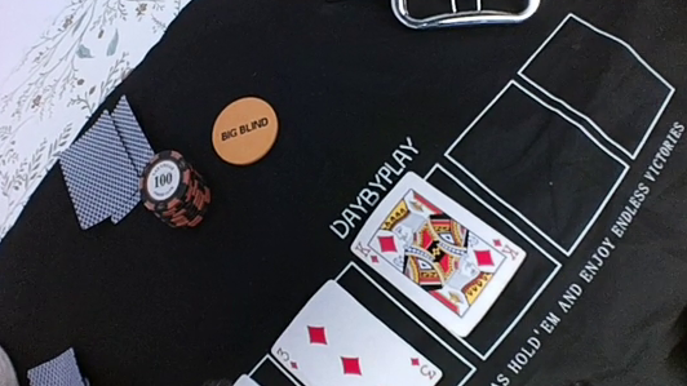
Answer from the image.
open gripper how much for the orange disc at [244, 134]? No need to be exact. Around 5 centimetres across.
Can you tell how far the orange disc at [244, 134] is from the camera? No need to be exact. Estimated at 28 centimetres.
